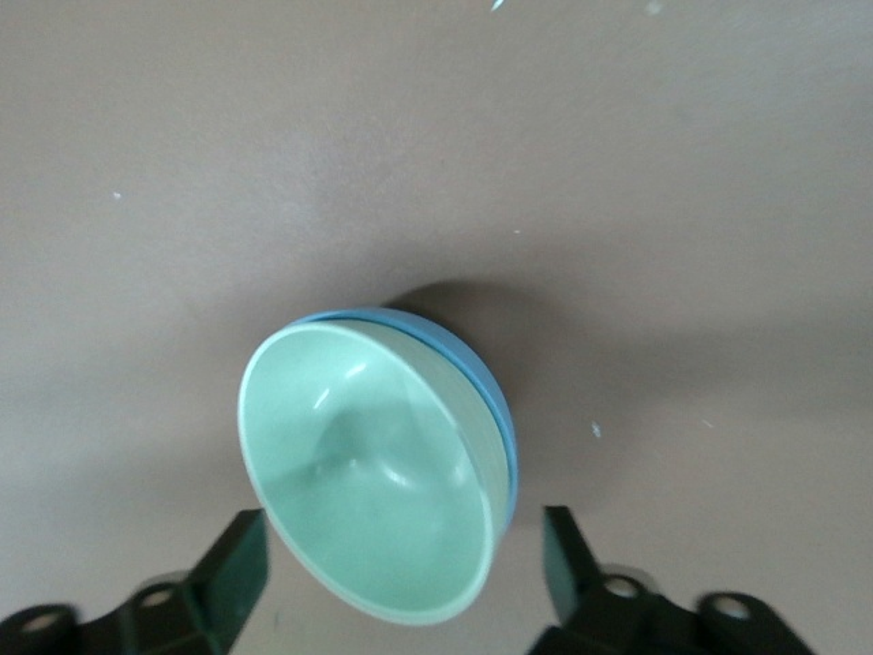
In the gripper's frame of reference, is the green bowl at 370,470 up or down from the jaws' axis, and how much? You'd move 29 mm down.
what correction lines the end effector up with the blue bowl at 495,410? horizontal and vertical Move 34 mm right and 22 mm up.
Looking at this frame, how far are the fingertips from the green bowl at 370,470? Distance is 122 mm.
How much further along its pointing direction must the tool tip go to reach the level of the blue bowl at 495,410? Close to 52 mm.
